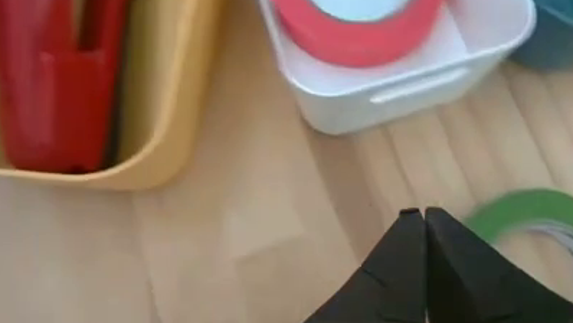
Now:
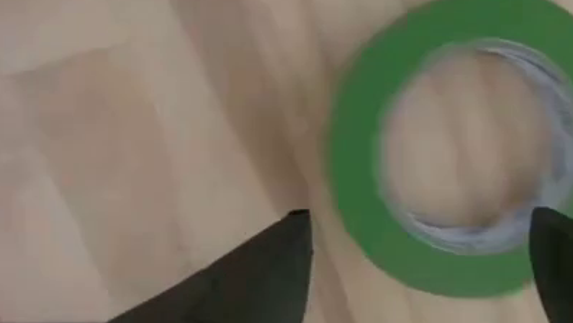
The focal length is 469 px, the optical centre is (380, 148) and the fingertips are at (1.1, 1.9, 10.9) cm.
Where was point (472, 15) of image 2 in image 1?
[524, 206]
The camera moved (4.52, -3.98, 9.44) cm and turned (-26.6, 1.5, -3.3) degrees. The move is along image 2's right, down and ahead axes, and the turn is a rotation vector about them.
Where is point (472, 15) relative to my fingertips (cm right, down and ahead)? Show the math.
Match in image 1: (524, 206)
Lens distortion: small
With the camera's turn undone = (524, 206) rotated by (26.6, -1.5, 3.3) degrees = (520, -9)
Disparity in x = 520 - 472 = 48 px
Pixels from centre = 520 - 380 = 140 px
Depth = (focal length * move right - pixels from centre * move ahead) / disparity = (469 * 4.52 - 140 * 9.44) / 48 = (2119.88 - 1321.6) / 48 = 798.28 / 48 = 16.6 cm
Right of the camera = (x - centre x) * depth / focal length = (472 - 380) * 16.6 / 469 = 3.3 cm
Down from the camera = (y - centre y) * depth / focal length = (15 - 148) * 16.6 / 469 = -4.7 cm
Offset = (right, down, depth) - fingertips = (3.3, -4.7, 16.6) - (1.1, 1.9, 10.9) = (2.2, -6.6, 5.7) cm
Would closing now pinch that exact spot? no
